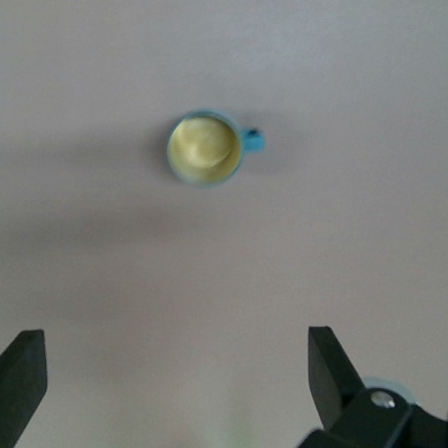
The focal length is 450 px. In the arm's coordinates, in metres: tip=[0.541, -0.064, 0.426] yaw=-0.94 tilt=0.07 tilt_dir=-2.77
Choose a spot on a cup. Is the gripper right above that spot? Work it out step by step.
Cup: at (205, 150)
Spot straight below the gripper: (200, 161)
Gap right in the image ≈ 0.006 m
Gap up in the image ≈ 0.014 m
Image right, in the arm's axes = (cos(yaw), sin(yaw)) = (cos(-0.94), sin(-0.94)) = (0.590, -0.808)
Image up, in the arm's axes = (-sin(yaw), cos(yaw)) = (0.808, 0.590)
Move = gap right * image right + gap up * image up = 0.006 * (0.590, -0.808) + 0.014 * (0.808, 0.590) = (0.015, 0.003) m
New position = tip + move = (0.541, -0.064) + (0.015, 0.003) = (0.556, -0.061) m
Distance to move = sqrt(0.015^2 + 0.003^2) = 0.015 m
Lined up (within 0.02 m)? 0.015 < 0.02, so yes
